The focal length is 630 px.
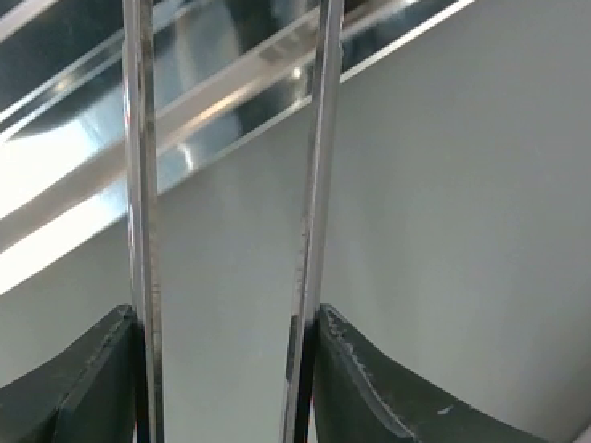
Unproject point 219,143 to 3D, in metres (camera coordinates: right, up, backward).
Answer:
(-0.023, 0.023, -0.189)

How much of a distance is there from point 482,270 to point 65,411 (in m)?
0.161

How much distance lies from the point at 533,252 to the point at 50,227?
156 mm

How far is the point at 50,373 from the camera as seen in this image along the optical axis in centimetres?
9.6

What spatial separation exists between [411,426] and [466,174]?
0.134 metres

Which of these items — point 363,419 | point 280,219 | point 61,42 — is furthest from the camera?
point 280,219

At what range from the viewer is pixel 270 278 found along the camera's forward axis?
0.209m

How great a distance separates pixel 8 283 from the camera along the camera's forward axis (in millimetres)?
196

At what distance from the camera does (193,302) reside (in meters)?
0.210

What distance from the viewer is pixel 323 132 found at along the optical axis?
0.640 ft

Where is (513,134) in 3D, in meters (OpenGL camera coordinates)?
(0.065, 0.026, -0.200)

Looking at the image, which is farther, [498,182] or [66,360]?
[498,182]

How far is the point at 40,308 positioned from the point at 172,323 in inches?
1.81

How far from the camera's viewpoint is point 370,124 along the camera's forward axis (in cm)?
19.6

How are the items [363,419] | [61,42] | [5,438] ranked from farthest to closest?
[61,42], [363,419], [5,438]

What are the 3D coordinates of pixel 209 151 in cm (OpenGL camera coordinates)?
(-2.6, 2.1, -18.9)

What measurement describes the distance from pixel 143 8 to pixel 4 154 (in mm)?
64

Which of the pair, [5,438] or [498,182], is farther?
[498,182]

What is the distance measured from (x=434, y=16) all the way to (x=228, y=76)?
0.197 ft

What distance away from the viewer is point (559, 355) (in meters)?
0.224

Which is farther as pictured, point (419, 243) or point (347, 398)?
point (419, 243)

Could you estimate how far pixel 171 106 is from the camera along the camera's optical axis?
187 millimetres

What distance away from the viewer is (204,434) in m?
0.227
